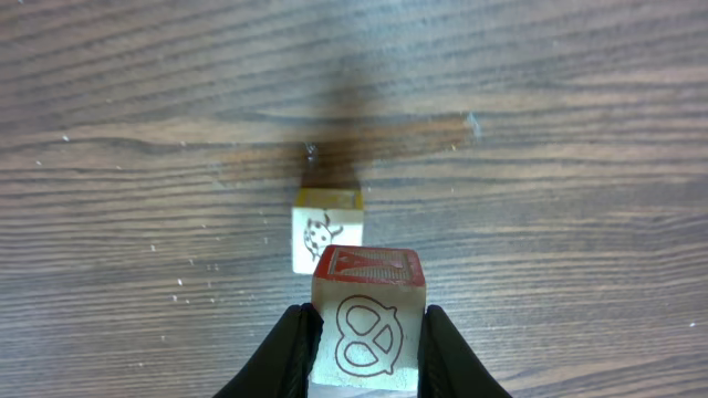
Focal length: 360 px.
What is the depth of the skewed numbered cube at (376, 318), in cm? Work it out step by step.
Real span ≈ 2.6 cm
Edges: (321, 315), (421, 321)
Span in pixels = √((421 - 321)² + (321 - 315)²) = 100 px
Distance = focal length × real span / span in pixels = 360 × 2.6 / 100 = 9.4 cm
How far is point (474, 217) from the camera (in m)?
0.184
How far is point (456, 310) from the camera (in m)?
0.200
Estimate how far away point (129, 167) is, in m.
0.173
